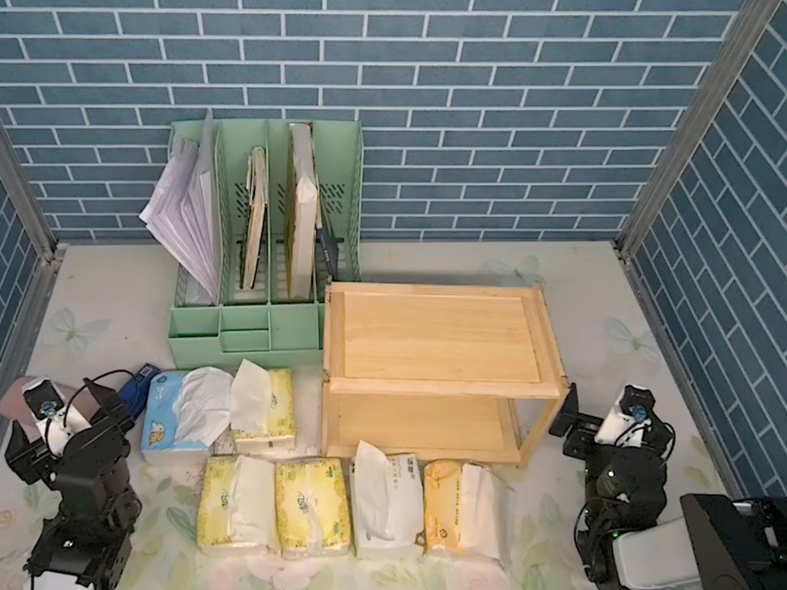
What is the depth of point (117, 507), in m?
0.64
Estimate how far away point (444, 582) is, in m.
0.83
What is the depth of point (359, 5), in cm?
90.5
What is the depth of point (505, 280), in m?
1.20
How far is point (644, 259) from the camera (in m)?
1.24
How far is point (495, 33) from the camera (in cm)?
93.9
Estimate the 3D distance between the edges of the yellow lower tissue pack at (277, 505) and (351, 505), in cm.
10.3
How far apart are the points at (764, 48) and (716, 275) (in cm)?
35.3
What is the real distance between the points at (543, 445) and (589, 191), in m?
0.53
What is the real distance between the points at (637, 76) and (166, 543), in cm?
103.5
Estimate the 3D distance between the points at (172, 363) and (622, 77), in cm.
88.2
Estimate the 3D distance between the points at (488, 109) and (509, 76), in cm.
6.5
